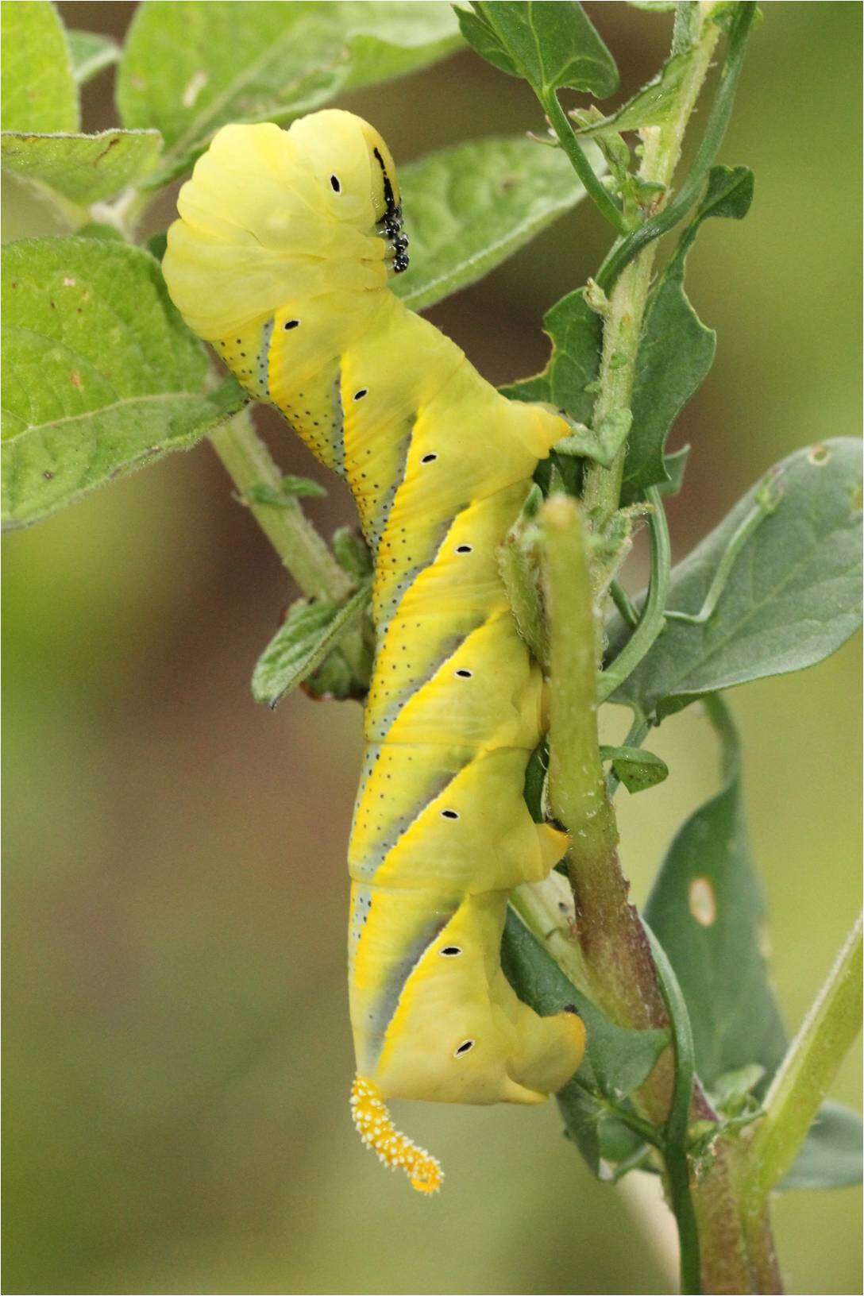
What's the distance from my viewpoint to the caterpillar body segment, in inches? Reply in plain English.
Along the camera's viewing axis, the caterpillar body segment is 8.1 in out.

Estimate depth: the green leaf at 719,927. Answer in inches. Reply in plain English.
The green leaf at 719,927 has a depth from the camera of 9.1 in.

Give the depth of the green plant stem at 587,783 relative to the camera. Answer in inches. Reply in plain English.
The camera depth at the green plant stem at 587,783 is 6.9 in.

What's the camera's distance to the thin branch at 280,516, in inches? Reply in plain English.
Looking through the camera, the thin branch at 280,516 is about 7.9 in away.

